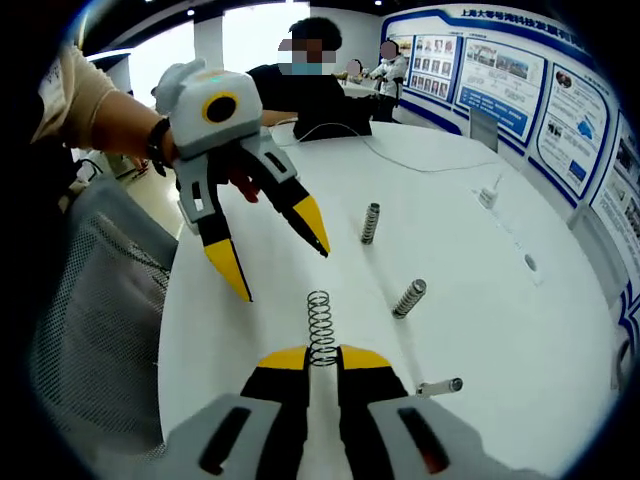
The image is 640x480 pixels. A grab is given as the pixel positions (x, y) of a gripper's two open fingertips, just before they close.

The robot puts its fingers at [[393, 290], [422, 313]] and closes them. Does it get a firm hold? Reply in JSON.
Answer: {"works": true}

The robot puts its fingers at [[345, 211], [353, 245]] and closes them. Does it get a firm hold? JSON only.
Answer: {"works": false, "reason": "misses"}

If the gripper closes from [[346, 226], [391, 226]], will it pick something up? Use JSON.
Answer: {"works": true}

